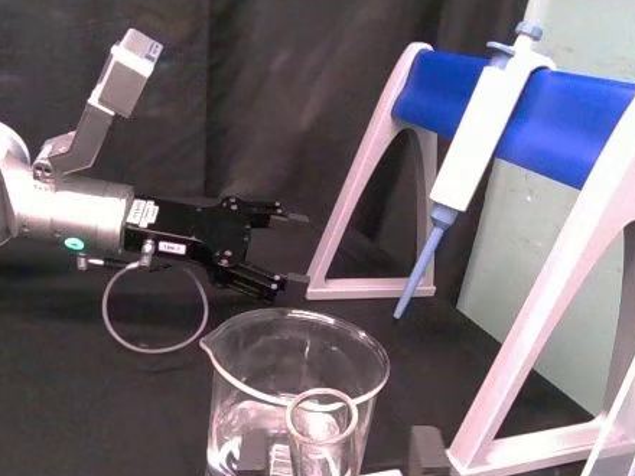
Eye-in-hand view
Distance of the spot at x=625, y=205 from the lens? Report lengths in centimeters. Format: JSON
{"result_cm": 34.2}

Can you tell how far the spot at x=26, y=224 is from the camera? Report lengths in centimeters. Format: JSON
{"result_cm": 41.9}

For this image, determine the depth of the spot at x=214, y=188. Report lengths in centimeters. Format: JSON
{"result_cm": 91.5}

